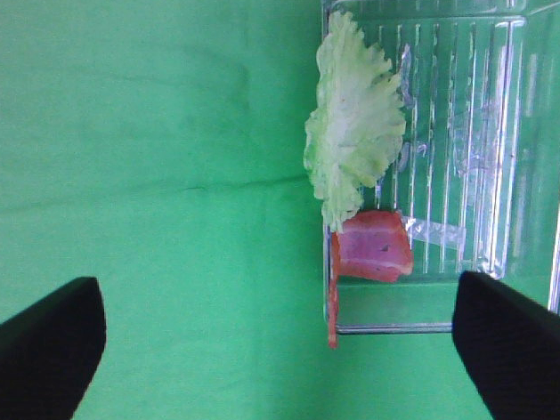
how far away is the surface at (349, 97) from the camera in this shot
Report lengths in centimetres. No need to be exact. About 25 centimetres.
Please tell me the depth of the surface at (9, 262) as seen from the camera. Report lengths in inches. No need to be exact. About 12 inches.
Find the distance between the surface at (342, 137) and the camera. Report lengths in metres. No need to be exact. About 0.25 metres.
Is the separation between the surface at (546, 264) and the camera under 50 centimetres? Yes.
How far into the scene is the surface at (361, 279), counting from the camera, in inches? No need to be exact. About 12 inches.
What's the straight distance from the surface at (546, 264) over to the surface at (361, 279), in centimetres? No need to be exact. About 12 centimetres.
